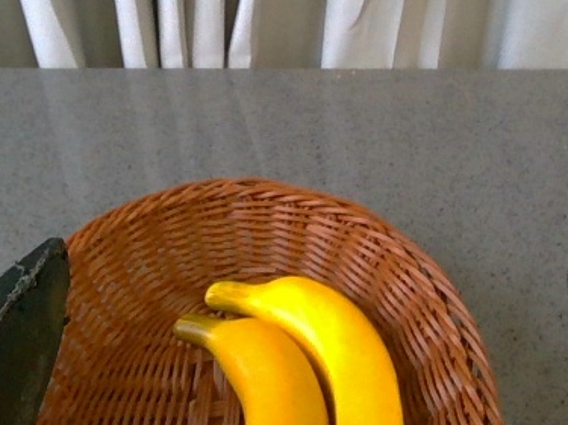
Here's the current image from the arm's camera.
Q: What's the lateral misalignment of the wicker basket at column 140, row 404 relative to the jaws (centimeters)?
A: left 7.6 cm
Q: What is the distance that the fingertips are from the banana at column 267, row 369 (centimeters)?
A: 20.9 cm
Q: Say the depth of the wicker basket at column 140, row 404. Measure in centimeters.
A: 31.1 cm
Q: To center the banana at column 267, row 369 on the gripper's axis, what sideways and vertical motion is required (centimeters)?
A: left 1.0 cm / down 17.6 cm
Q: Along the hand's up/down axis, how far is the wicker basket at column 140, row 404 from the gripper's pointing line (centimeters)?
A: down 21.3 cm
